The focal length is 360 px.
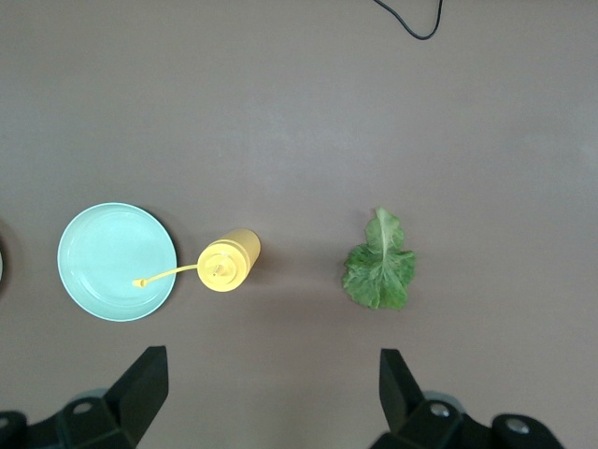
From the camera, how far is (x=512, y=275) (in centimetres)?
60.5

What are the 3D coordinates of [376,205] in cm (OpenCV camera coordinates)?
(12.4, -3.4, 59.9)

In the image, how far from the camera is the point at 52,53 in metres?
0.582

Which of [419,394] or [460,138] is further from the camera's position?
[460,138]

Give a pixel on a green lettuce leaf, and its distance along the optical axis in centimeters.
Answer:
(377, 267), 59.1 centimeters

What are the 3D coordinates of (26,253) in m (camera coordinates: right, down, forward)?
(-0.475, 0.046, 0.619)

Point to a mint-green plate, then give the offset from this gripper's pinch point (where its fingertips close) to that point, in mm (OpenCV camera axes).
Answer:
(118, 263), offset (-300, 3, 447)

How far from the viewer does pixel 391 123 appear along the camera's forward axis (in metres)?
0.583

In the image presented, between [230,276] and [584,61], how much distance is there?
25.03 inches

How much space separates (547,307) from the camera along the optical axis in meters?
0.610

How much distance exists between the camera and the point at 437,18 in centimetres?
56.5

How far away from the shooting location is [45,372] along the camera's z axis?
642mm

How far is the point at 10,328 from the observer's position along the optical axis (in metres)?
0.634

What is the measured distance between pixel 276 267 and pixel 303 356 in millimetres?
165

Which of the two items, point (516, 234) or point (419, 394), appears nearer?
point (419, 394)

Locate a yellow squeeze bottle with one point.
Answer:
[229, 263]

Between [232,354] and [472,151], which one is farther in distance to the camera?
[232,354]

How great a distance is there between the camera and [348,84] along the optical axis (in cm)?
57.8

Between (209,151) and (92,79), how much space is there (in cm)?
22.3

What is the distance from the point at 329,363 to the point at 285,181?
12.68 inches
